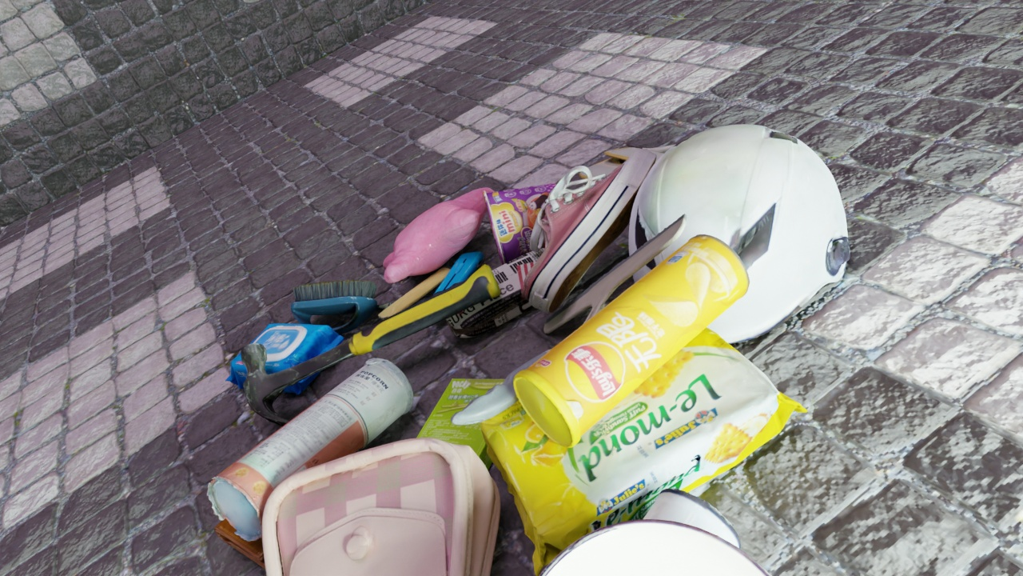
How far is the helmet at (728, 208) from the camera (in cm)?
75.8
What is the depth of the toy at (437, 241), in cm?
103.9
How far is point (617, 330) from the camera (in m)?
0.574
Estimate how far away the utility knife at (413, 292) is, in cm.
97.5
